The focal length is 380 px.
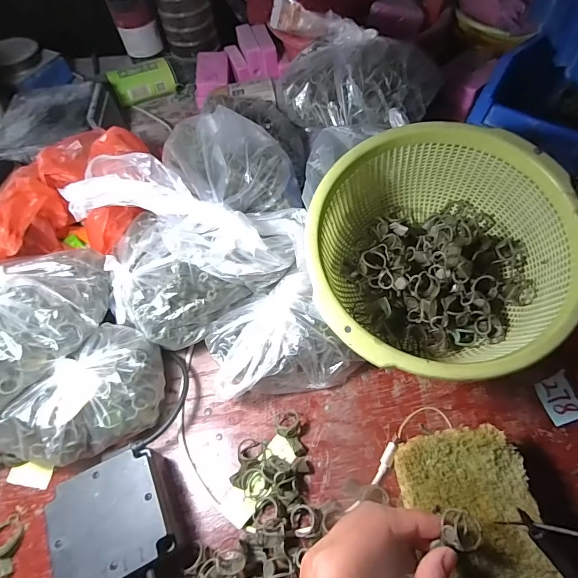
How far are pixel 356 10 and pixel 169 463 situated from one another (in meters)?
0.54

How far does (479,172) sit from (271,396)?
0.27m

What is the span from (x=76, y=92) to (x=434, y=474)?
0.58 metres

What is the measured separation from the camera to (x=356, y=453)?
1.059 ft

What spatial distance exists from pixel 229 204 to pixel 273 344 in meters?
0.13

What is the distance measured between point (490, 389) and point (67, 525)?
35.4 cm

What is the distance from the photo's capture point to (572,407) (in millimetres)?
323

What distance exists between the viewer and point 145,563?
258mm

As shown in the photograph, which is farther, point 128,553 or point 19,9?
point 19,9

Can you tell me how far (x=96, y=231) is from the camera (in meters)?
0.40

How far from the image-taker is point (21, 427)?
306 mm

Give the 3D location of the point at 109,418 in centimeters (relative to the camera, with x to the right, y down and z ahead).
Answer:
(-14.0, 10.3, 31.2)

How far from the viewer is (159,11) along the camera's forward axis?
611 mm

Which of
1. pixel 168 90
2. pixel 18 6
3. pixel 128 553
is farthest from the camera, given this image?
pixel 18 6

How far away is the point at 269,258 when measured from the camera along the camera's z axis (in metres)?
0.31

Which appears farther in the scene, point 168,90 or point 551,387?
point 168,90

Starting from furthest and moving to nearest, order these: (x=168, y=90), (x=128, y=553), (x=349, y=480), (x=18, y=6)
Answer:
1. (x=18, y=6)
2. (x=168, y=90)
3. (x=349, y=480)
4. (x=128, y=553)

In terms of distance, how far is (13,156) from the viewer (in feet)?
1.48

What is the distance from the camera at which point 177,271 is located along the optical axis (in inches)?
13.53

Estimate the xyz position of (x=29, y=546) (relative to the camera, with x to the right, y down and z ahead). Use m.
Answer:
(-0.202, 0.203, 0.312)

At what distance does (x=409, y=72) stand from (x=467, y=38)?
243 mm

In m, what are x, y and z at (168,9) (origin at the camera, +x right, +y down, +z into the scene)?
(-0.178, -0.422, 0.607)
